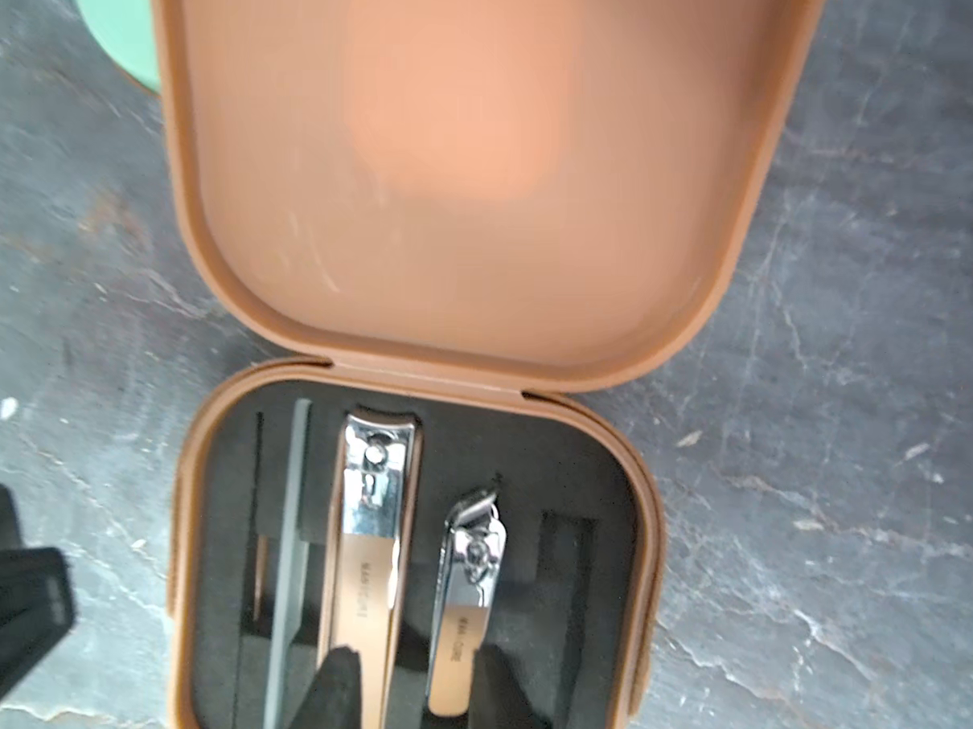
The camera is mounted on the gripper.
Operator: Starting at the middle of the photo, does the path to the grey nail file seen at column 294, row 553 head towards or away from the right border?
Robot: away from
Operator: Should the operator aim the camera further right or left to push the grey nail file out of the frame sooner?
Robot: right
